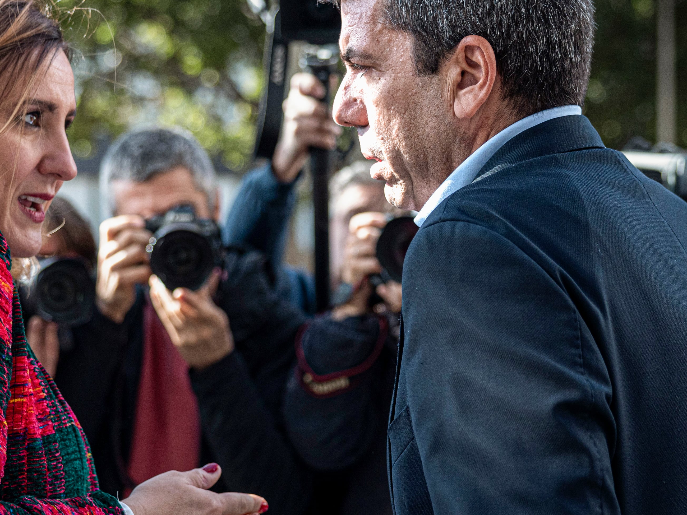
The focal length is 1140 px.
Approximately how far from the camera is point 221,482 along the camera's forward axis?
3117 millimetres

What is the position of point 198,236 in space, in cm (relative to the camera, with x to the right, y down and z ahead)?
(-38, -6, 297)

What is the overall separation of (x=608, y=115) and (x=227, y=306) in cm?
1505

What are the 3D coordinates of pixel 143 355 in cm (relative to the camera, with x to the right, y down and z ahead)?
(-57, 28, 319)

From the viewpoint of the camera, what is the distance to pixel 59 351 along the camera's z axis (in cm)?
307

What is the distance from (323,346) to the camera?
301 cm

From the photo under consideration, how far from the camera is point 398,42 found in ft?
5.34

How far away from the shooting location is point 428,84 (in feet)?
5.30

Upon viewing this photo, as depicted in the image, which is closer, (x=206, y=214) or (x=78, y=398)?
(x=78, y=398)

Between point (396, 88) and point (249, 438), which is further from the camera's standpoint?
point (249, 438)

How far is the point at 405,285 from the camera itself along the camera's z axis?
4.86 ft

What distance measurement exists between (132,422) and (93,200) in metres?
27.9

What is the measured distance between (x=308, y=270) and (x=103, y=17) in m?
3.22

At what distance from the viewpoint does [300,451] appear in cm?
299

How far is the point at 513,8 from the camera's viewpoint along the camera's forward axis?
1581 mm

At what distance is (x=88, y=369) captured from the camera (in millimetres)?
3053

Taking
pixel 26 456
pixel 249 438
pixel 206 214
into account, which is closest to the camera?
pixel 26 456

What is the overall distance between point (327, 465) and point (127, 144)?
130cm

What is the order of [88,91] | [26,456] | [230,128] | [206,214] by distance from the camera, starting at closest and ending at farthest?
[26,456] < [206,214] < [88,91] < [230,128]

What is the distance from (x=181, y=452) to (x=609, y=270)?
6.08ft

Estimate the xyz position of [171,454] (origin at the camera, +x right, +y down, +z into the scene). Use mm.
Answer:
(-468, 538, 3063)

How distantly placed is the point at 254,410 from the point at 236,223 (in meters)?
0.84
